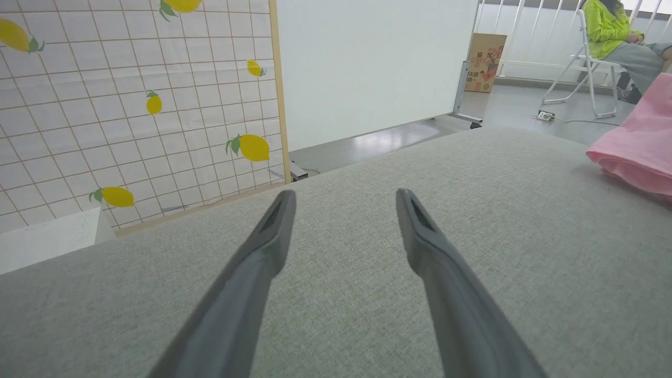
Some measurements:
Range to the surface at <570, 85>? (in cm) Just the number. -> 230.1
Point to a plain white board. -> <368, 63>
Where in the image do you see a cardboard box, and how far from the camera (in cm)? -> <486, 55>, 213.9 centimeters
